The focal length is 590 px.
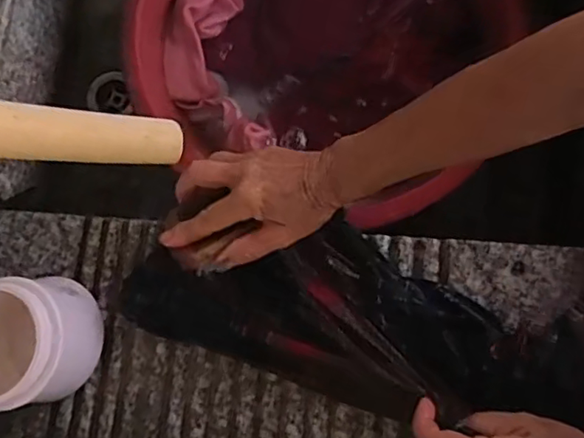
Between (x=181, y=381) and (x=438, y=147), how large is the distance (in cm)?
28.3

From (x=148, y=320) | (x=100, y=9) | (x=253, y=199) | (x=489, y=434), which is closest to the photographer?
(x=489, y=434)

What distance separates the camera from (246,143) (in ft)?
1.870

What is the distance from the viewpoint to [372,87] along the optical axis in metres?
0.585

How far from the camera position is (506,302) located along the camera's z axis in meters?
0.457

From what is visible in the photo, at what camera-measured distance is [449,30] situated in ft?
1.922

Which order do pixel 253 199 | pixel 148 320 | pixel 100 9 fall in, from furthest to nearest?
1. pixel 100 9
2. pixel 148 320
3. pixel 253 199

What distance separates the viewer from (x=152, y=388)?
1.669ft

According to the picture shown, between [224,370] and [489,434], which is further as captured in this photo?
[224,370]

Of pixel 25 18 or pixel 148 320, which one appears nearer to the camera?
pixel 148 320

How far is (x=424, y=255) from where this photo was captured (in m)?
0.478

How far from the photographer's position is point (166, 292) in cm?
50.0

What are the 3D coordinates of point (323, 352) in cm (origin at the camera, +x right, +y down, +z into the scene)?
(2.5, 10.2, 47.0)

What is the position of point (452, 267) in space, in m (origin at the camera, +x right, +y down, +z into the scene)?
(0.127, 0.037, 0.469)

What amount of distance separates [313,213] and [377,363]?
0.124m

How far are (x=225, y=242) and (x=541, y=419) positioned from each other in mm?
249

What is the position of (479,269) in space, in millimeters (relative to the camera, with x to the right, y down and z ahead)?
(148, 38, 465)

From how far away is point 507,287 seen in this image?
459mm

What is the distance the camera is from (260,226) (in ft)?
1.479

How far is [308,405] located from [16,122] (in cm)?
33.4

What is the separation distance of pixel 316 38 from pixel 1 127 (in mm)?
431

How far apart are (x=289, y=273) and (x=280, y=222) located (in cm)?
5.9

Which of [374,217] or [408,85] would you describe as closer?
[374,217]
